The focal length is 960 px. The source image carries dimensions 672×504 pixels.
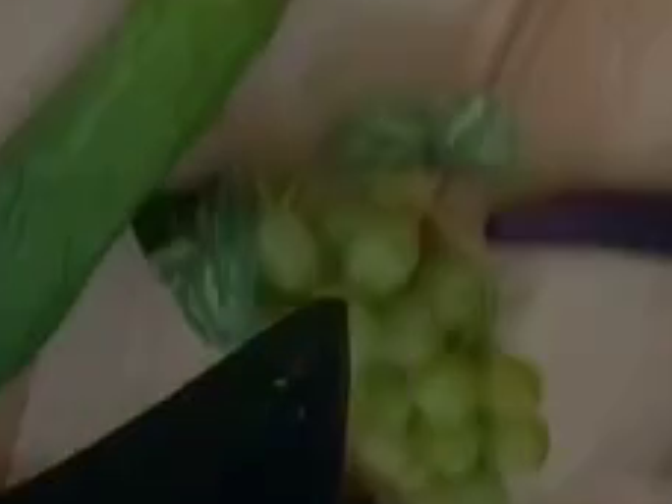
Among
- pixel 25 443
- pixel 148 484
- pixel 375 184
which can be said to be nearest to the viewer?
pixel 148 484

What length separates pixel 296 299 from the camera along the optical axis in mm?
233

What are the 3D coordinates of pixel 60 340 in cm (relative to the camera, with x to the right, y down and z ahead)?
(-7.7, 2.4, 28.5)

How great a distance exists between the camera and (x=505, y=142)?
26.6cm

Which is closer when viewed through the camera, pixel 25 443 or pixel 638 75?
pixel 638 75

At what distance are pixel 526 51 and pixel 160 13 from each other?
10.0cm

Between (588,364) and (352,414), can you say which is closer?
(352,414)

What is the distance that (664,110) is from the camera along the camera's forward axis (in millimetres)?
273

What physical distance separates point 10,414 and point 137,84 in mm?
123

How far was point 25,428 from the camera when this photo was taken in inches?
11.76

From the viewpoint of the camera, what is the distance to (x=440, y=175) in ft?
0.862

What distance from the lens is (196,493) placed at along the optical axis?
0.065m

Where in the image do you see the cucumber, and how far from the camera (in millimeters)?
[75,193], 225 millimeters

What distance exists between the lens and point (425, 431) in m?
0.251

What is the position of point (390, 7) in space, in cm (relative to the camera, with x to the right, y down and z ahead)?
(1.5, -6.4, 24.8)

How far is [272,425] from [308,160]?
0.195 metres

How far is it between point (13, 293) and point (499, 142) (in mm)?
130

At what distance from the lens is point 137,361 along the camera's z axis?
292mm
